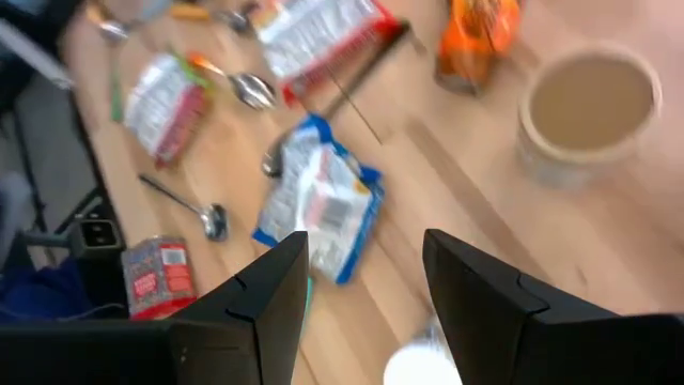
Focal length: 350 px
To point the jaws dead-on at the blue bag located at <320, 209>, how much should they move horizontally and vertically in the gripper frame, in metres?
0.028 m left; 0.061 m down
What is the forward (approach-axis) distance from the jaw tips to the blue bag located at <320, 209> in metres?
roughly 0.172 m
